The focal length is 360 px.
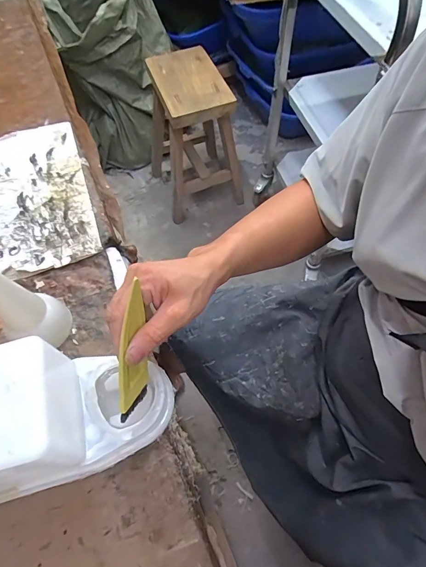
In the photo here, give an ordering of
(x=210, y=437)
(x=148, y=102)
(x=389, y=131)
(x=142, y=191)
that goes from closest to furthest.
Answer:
(x=389, y=131) < (x=210, y=437) < (x=148, y=102) < (x=142, y=191)

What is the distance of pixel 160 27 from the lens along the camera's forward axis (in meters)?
1.287

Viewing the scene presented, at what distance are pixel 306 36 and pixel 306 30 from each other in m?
0.018

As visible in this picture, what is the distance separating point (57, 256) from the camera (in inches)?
18.27

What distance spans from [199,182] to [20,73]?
65.8 cm

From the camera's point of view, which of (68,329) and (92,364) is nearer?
(92,364)

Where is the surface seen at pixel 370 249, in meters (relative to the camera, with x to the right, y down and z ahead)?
(0.142, -0.030, 0.322)

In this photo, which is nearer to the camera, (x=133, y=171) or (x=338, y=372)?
(x=338, y=372)

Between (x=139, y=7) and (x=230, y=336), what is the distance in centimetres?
117.2

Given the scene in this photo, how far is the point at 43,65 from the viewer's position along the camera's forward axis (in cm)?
69.1

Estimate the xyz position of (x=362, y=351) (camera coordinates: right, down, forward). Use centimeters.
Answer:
(16.4, 7.5, 39.2)

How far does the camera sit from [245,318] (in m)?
0.592

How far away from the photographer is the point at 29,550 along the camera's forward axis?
1.035 feet

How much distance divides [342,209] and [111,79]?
3.886ft

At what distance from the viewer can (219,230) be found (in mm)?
1361

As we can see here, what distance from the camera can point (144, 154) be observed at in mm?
1488

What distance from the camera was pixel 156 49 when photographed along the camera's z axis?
1.310 m

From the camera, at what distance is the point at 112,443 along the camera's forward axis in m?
0.324

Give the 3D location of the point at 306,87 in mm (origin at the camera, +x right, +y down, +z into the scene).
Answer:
(264, -551, 1015)

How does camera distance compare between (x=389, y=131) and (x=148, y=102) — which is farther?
(x=148, y=102)

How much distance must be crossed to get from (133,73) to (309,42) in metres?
0.595

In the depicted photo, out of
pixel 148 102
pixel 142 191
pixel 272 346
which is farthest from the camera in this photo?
pixel 142 191

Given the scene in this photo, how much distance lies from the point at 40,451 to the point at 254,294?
413 mm
